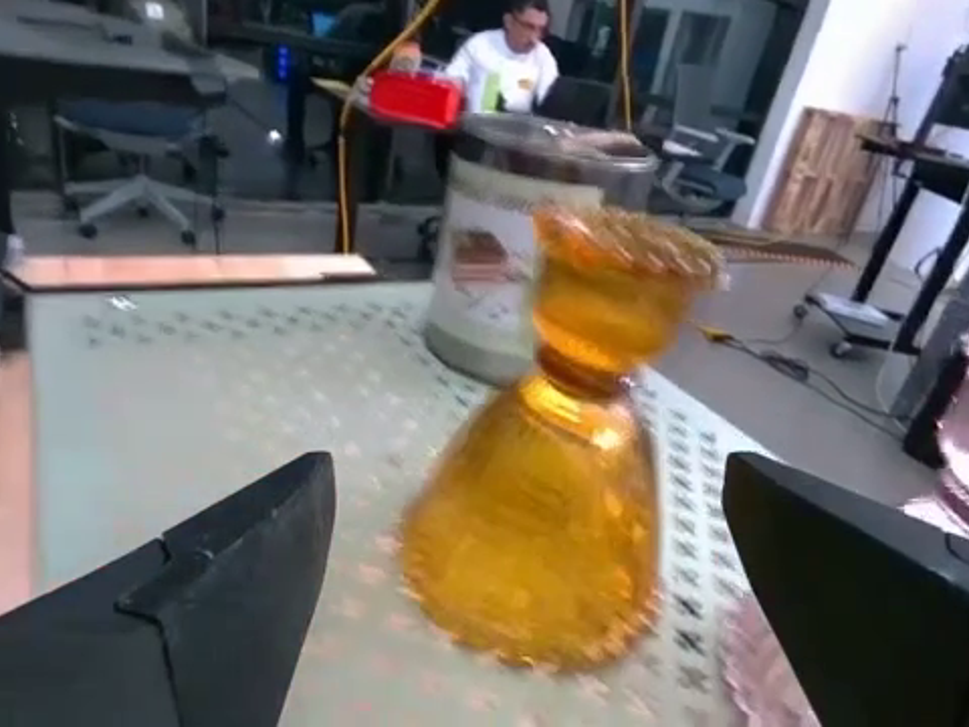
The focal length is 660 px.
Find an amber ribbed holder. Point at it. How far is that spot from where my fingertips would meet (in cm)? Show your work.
Where the fingertips would meet: pixel (547, 480), depth ≈ 10.9 cm
Amber ribbed holder: pixel (542, 495), depth ≈ 14.6 cm
Forward = object depth − fingertip depth = 14.6 − 10.9 = 3.7 cm
Right of the fingertips ≈ 0.2 cm
Down from the fingertips ≈ 1.0 cm
Distance = √(forward² + right² + down²) = √(3.7² + 0.2² + 1.0²) = 3.8 cm
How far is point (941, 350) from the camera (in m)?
2.661
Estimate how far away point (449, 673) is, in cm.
13.9
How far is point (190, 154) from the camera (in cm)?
327.6
